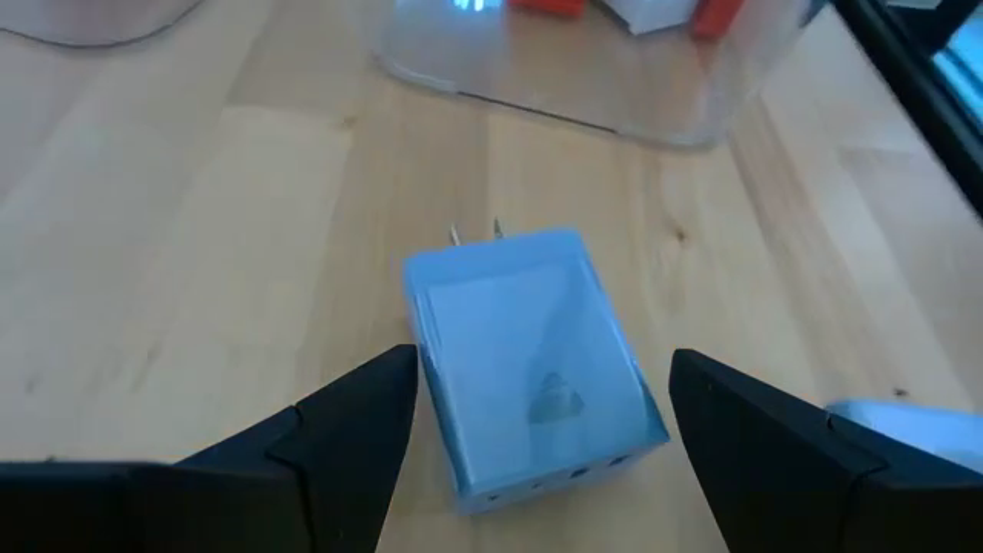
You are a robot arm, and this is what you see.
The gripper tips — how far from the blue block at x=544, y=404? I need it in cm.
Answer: 1.1 centimeters
